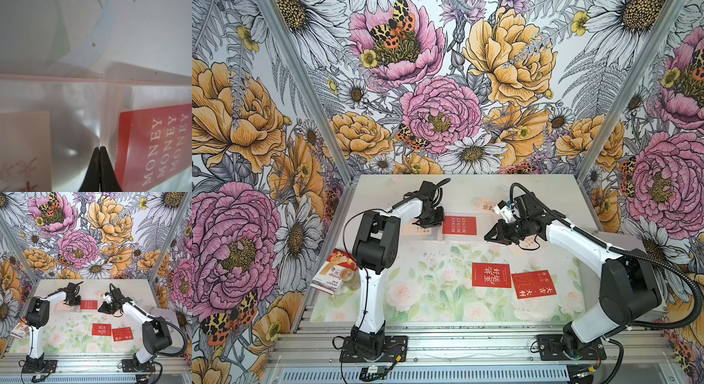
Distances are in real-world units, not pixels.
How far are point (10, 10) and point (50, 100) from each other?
0.057 meters

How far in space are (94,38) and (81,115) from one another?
6.0 centimetres

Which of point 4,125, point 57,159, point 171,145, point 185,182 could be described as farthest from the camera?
point 185,182

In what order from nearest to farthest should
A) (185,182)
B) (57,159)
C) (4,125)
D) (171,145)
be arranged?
1. (4,125)
2. (57,159)
3. (171,145)
4. (185,182)

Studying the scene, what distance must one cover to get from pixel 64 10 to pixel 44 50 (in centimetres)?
3.0

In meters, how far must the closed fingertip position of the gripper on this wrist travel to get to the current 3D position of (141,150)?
0.043

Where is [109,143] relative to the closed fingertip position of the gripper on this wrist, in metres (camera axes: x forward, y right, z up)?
(0.007, 0.008, 0.006)

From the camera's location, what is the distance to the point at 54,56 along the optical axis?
80mm

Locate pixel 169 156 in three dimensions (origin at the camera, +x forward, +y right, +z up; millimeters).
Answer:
(124, 87, -66)

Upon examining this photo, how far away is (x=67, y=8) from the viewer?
0.076 m

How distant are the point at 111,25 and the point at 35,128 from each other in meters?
0.092

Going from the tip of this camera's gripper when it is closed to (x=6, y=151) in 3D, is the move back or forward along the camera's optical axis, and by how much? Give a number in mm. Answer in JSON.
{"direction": "back", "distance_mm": 28}

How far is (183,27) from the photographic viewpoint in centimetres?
10.9

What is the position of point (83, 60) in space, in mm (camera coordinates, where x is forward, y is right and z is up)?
(86, -10, 27)

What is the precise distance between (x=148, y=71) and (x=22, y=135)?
116 millimetres

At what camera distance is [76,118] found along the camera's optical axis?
0.087m

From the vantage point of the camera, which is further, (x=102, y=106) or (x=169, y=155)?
(x=169, y=155)

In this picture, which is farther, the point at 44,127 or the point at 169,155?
the point at 169,155

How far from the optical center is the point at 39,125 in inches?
2.86

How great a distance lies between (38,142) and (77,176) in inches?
2.16

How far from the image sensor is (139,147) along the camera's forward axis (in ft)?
0.345

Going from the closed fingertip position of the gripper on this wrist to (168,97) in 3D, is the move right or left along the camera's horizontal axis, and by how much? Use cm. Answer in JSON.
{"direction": "right", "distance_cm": 6.9}

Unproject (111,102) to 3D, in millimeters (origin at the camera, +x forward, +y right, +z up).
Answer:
(95, 14, -5)

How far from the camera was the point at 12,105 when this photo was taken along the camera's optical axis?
0.223 ft

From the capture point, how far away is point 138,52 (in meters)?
0.099

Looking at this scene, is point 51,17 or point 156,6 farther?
point 156,6

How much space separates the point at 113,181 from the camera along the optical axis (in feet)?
0.201
